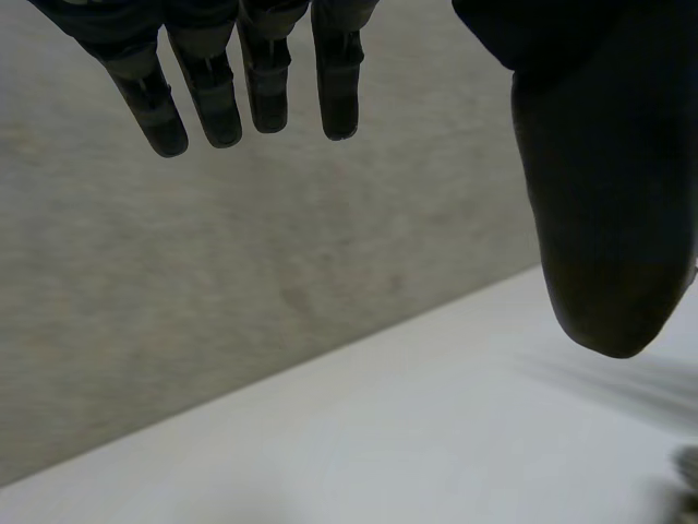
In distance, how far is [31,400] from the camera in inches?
21.15

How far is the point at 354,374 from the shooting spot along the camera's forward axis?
1.960 ft

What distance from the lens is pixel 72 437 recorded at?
1.828 ft

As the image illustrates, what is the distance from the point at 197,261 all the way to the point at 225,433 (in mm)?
240

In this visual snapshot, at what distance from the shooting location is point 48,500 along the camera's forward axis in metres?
0.471

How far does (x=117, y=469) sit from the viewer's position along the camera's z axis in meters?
0.497

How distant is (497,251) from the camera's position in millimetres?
854

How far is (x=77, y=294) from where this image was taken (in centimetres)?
55.2

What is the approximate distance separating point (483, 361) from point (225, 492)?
33.7cm

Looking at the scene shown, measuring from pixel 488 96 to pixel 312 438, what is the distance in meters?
0.695

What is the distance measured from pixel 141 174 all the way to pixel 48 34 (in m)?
0.192

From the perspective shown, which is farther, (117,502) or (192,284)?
(192,284)

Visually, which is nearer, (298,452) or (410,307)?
(298,452)

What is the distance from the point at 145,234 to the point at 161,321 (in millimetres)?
123

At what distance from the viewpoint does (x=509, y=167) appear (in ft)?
2.799

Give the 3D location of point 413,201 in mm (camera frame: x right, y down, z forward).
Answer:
(113, -114, 761)

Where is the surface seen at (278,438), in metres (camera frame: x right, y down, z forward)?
(-0.080, 0.194, 0.480)

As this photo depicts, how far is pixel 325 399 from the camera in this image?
548 millimetres

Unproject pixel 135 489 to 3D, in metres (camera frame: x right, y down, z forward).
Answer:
(-0.225, 0.235, 0.446)

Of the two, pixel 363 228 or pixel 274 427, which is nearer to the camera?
pixel 274 427

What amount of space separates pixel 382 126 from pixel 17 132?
51.0 cm
